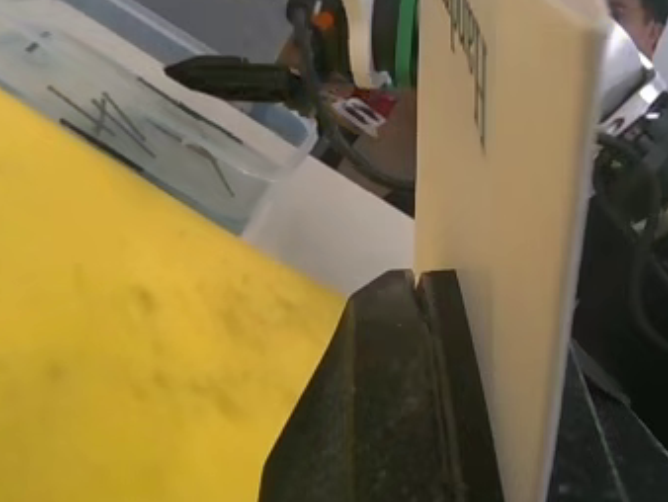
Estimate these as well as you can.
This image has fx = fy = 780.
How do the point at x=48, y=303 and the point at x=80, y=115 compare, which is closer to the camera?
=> The point at x=48, y=303
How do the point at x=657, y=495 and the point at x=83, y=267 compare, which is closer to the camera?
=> The point at x=657, y=495
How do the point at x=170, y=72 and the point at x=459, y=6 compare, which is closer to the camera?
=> The point at x=459, y=6
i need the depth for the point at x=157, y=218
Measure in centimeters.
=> 39.1 centimetres
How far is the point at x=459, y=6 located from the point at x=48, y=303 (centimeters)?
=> 25.5 centimetres
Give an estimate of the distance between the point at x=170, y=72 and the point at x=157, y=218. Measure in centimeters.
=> 10.9 centimetres
